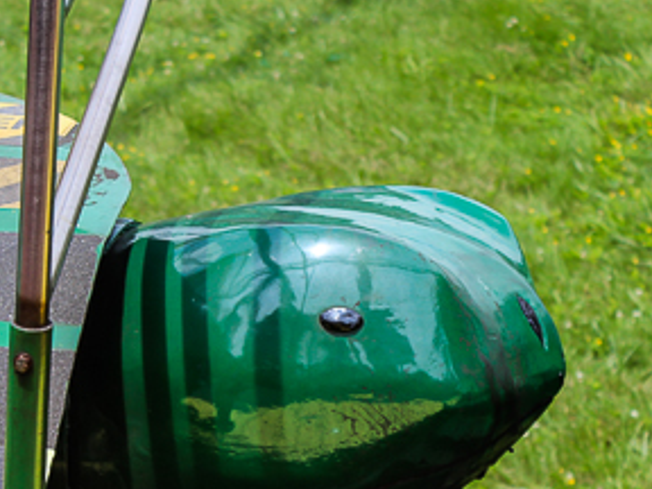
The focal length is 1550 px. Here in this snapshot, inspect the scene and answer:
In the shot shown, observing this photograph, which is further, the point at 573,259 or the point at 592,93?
the point at 592,93

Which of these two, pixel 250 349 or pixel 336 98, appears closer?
pixel 250 349

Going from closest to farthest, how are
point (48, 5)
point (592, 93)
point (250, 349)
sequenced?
point (48, 5)
point (250, 349)
point (592, 93)

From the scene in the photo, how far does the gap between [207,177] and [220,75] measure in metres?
0.89

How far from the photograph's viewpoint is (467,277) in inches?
89.7

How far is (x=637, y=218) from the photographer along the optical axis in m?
5.18

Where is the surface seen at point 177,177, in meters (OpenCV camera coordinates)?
(-0.52, -0.24, 5.49)

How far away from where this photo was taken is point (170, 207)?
532cm

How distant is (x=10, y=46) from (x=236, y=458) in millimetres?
4579

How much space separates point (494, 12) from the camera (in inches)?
259

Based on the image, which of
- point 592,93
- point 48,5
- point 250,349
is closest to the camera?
point 48,5

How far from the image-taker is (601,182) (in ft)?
17.7

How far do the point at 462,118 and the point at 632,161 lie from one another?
2.19 ft

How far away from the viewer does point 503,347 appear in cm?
225

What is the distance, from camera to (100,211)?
230 cm

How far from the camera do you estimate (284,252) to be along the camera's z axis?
7.43 ft

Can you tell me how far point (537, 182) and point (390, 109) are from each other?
2.38 feet

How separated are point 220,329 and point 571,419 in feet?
7.52

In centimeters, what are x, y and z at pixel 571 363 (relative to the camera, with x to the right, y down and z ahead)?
(72, 35, 457)

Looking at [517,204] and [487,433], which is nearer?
[487,433]

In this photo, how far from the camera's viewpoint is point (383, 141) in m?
5.70

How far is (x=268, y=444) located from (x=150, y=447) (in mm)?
177

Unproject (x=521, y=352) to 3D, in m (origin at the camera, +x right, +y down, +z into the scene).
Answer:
(0.29, 0.16, 2.28)
